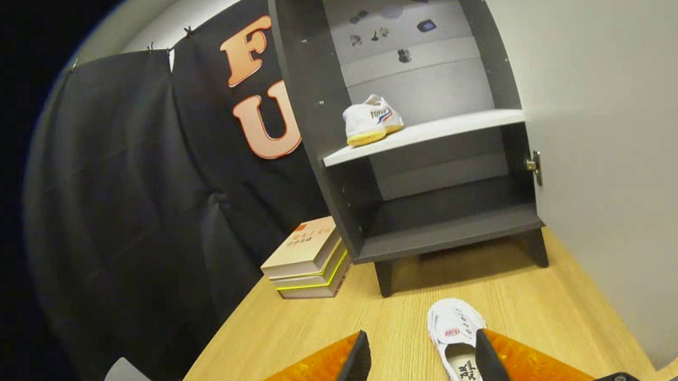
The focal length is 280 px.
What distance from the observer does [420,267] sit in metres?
0.519

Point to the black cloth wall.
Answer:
(130,218)

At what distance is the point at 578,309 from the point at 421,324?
0.249 metres

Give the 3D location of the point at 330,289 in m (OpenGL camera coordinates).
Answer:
(-0.026, -0.235, -0.550)

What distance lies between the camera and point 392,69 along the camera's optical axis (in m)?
0.611

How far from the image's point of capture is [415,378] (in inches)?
10.88

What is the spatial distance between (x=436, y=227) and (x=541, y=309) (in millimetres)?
249

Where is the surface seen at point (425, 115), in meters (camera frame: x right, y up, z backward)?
(0.197, 0.212, -0.624)

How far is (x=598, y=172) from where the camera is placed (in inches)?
6.64

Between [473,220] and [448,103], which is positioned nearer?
[473,220]

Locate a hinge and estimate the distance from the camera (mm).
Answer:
(534, 165), 321 mm

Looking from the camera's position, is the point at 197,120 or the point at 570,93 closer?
the point at 570,93

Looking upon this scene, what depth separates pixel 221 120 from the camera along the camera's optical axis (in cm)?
97.6

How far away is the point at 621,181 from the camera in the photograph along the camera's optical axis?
0.438 feet

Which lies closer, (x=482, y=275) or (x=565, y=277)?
(x=565, y=277)

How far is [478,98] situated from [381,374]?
2.216 ft

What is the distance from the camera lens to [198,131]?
3.339ft

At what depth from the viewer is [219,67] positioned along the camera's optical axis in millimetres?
929

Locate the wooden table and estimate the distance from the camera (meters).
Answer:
(274, 337), 0.476 meters

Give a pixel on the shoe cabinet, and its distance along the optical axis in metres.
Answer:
[408,160], 0.648 metres

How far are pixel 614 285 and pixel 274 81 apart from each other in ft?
3.274
